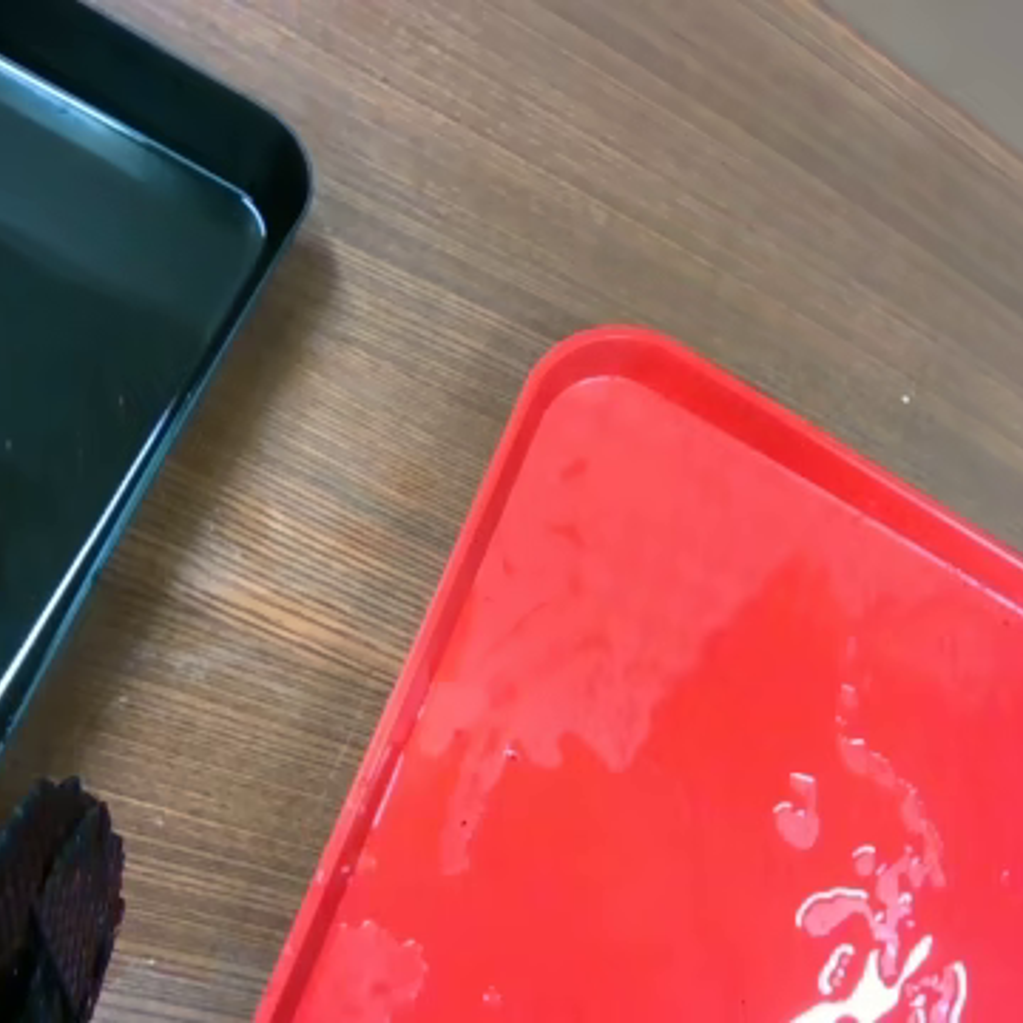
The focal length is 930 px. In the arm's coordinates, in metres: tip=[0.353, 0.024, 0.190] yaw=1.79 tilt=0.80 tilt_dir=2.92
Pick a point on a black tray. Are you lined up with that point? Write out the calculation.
Black tray: at (72, 188)
Going straight down, the gripper lands at: (297, 779)
Gap right in the picture ≈ -0.082 m
Gap up in the picture ≈ 0.173 m
Picture right, in the arm's axes = (cos(yaw), sin(yaw)) = (cos(1.79), sin(1.79)) = (-0.217, 0.976)
Picture up, in the arm's axes = (-sin(yaw), cos(yaw)) = (-0.976, -0.217)
Move = gap right · picture right + gap up · picture up = -0.082 · (-0.217, 0.976) + 0.173 · (-0.976, -0.217) = (-0.151, -0.118) m
Goal = tip + move = (0.353, 0.024) + (-0.151, -0.118) = (0.202, -0.094) m
Distance to move = √((-0.151)² + (-0.118)²) = 0.192 m
Lined up (within 0.02 m)? 0.192 ≥ 0.02, so no
